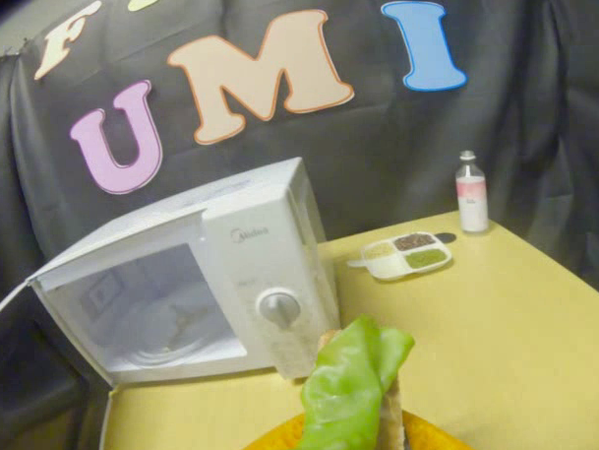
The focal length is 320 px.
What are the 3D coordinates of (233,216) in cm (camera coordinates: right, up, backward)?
(-6.1, 1.1, -28.8)

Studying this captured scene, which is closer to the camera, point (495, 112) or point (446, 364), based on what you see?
point (446, 364)

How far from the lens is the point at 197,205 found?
1.058 ft

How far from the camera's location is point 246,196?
1.002 feet

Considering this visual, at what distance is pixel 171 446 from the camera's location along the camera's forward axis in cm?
28.4

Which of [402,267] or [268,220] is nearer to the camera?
[268,220]

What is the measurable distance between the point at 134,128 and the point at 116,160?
9.8 centimetres

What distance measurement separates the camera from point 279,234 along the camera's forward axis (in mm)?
296

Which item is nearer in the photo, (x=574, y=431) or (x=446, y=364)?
(x=574, y=431)

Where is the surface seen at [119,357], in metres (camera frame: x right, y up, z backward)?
(-0.311, -0.224, -0.413)

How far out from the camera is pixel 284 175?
375mm

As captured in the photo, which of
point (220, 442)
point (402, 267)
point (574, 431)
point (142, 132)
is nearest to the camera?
point (574, 431)

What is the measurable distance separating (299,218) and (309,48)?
530 mm

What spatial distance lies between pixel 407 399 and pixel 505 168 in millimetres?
694

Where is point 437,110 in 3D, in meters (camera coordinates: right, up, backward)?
(0.303, 0.320, -0.645)

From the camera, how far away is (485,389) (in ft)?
0.848

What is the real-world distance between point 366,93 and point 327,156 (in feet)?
0.625

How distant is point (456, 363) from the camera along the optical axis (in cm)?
31.1

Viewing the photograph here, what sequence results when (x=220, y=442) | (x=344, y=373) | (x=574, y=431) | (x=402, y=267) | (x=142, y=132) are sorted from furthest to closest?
(x=142, y=132) → (x=402, y=267) → (x=220, y=442) → (x=574, y=431) → (x=344, y=373)

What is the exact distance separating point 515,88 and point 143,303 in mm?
998

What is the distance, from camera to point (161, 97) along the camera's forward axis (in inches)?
24.99

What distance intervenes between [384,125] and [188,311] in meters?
0.587

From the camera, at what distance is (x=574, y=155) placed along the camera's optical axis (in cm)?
61.0
